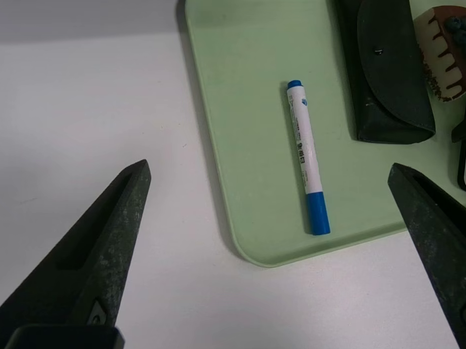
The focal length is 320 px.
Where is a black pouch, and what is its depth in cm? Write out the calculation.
Position in the image: (382, 54)
Opposite edges: (348, 75), (422, 63)
Size in the image = √((422 − 348)² + (75 − 63)²) = 75 px
True size ≈ 7.1 cm
Depth = focal length × true size / size in the image = 320 × 7.1 / 75 = 30.3 cm
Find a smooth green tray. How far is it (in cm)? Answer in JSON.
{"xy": [265, 41], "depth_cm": 31.5}
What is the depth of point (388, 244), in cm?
31.6
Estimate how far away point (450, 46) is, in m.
0.315
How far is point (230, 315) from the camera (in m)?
0.268
